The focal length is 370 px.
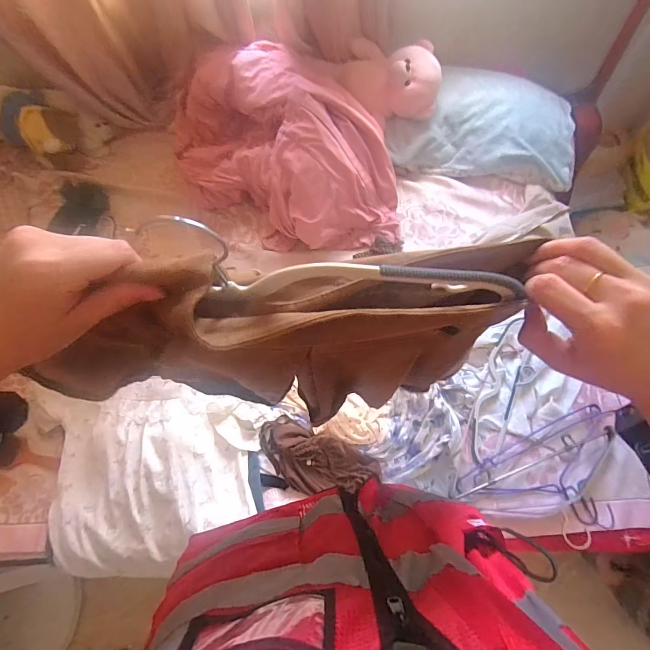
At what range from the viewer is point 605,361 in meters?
0.241

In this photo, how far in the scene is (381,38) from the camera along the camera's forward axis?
1.174 m

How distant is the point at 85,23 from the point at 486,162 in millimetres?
1217

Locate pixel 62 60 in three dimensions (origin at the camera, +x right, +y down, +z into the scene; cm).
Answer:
(-74.4, -74.9, 105.9)

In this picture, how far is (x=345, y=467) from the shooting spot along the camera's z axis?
89.6 cm

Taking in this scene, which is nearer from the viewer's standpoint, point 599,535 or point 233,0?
point 599,535

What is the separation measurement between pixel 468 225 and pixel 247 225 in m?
0.699

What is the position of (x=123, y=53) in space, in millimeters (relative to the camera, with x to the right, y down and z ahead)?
(-605, -817, 1123)

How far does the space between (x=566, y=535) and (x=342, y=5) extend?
4.627 feet

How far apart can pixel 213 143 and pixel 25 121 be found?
1.806 feet

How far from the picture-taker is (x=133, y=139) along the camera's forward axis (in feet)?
4.283

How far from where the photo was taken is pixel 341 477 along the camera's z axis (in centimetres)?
89.6

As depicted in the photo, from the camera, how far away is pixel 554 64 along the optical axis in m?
1.203

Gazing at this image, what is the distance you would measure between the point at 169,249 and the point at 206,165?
291 millimetres

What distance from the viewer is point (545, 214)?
43.75 inches

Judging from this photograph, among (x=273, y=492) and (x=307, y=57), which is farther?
(x=307, y=57)

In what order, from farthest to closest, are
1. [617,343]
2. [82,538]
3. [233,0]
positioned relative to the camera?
[233,0] → [82,538] → [617,343]

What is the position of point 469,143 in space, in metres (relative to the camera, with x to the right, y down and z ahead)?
(0.448, -0.561, 1.157)

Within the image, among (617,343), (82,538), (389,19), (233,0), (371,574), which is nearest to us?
(617,343)

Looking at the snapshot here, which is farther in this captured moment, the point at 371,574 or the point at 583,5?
the point at 583,5

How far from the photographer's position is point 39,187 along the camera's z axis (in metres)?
1.314

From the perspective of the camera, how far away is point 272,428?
0.936 m

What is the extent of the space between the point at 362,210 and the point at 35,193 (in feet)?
3.740
